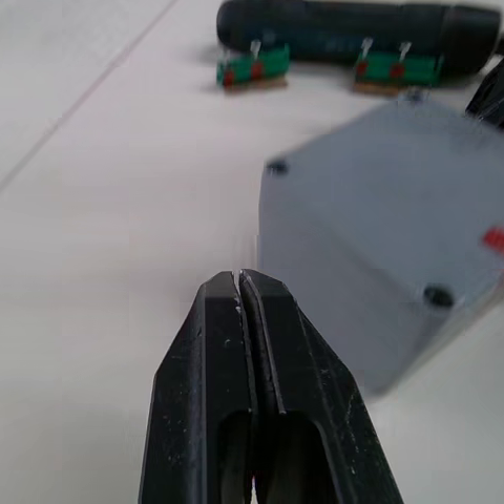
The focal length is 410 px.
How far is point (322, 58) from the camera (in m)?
0.27
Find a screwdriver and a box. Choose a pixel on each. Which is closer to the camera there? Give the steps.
Screwdriver: at (355, 26), depth ≈ 24.8 cm
Box: at (363, 240), depth ≈ 11.5 cm
Comparison: 11.5 < 24.8
Closer to the camera: box
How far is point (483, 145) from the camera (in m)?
0.14
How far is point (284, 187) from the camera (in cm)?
13.0
